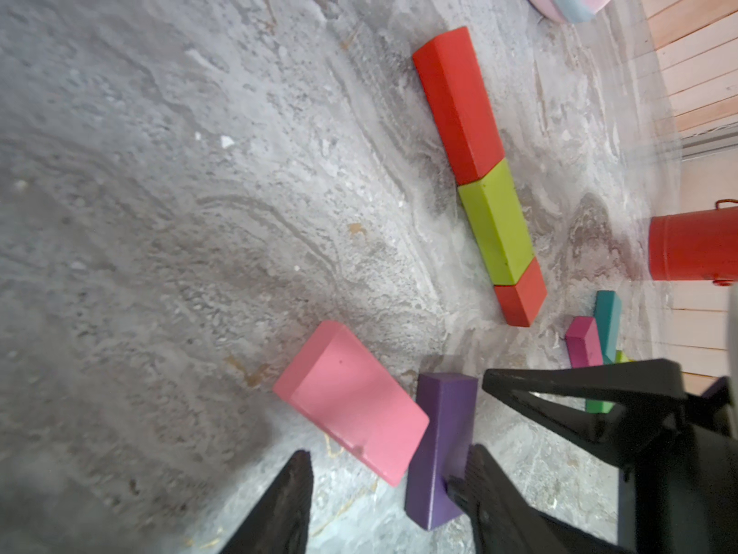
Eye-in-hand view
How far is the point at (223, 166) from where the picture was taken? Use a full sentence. From where the picture was taken, the point at (223, 166) is about 0.096 m away.
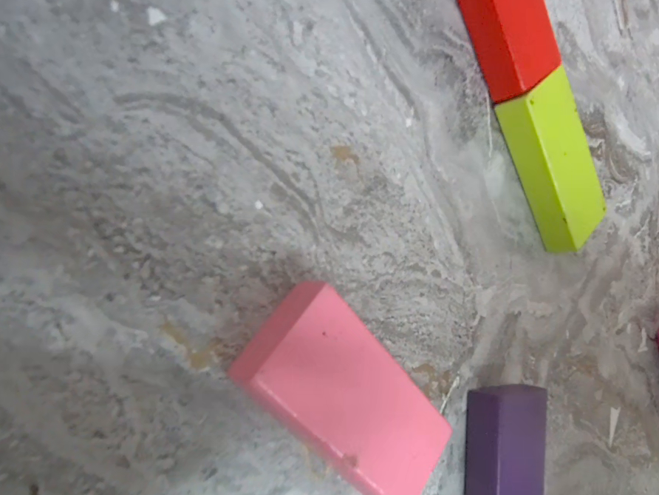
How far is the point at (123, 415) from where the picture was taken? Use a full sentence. From where the picture was taken, the point at (123, 415) is about 0.110 m away.
